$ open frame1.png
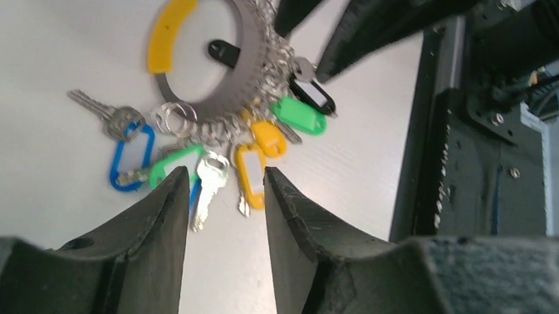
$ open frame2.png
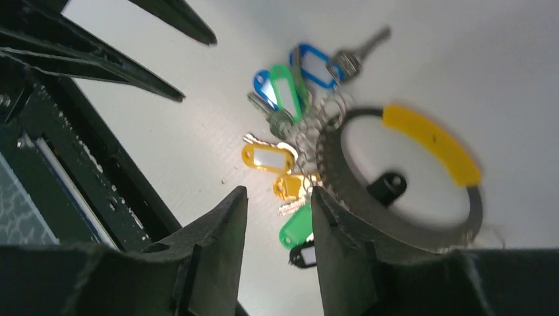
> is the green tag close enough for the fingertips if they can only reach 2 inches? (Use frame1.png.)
No.
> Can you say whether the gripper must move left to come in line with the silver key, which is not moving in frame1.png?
Yes.
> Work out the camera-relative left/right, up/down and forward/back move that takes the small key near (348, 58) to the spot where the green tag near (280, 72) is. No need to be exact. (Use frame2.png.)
2 inches to the left, 0 inches down, 0 inches forward.
